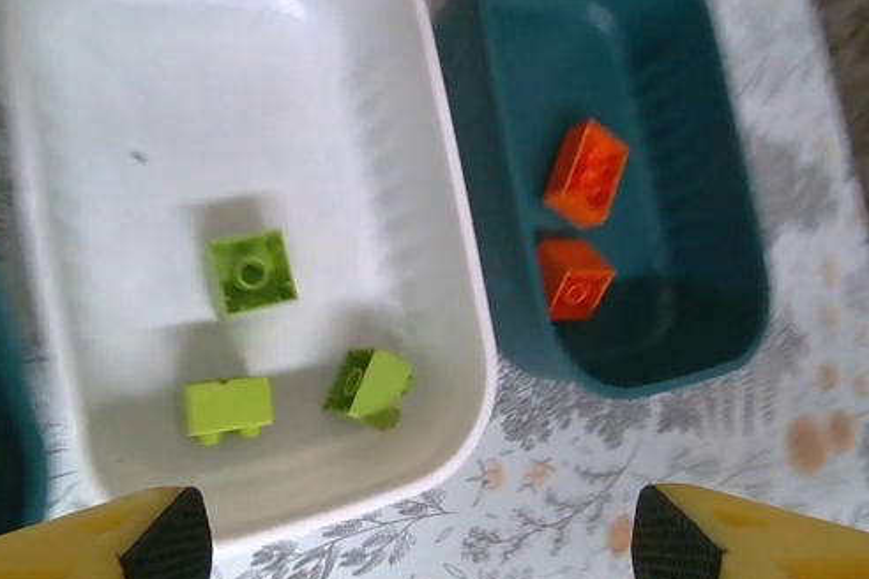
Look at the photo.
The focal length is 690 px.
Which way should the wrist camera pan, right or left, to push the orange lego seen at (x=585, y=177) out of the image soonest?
left

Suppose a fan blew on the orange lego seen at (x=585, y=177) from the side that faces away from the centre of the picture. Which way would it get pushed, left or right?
left

